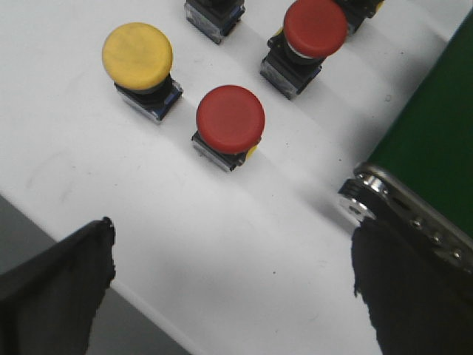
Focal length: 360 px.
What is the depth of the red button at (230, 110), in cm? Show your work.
True size: about 3.9 cm
Edges: (230, 85), (230, 153)
Size in pixels = 153 - 85 = 68 px
Depth = focal length * true size / size in pixels = 360 * 3.9 / 68 = 20.6 cm
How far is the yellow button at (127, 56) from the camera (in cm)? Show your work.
True size: about 3.8 cm
Edges: (102, 56), (172, 56)
Size in pixels = 172 - 102 = 70 px
Depth = focal length * true size / size in pixels = 360 * 3.8 / 70 = 19.5 cm
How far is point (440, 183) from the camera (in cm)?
21.0
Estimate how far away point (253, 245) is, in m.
0.26
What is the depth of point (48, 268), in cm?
8.0
